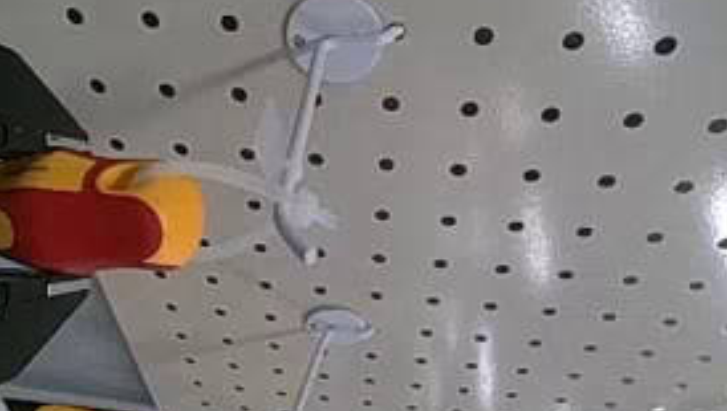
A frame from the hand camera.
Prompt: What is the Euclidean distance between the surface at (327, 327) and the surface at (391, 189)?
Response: 0.107 meters

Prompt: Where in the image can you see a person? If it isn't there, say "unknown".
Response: unknown

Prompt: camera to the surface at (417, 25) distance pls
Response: 0.195 meters

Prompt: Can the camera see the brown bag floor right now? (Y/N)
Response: N

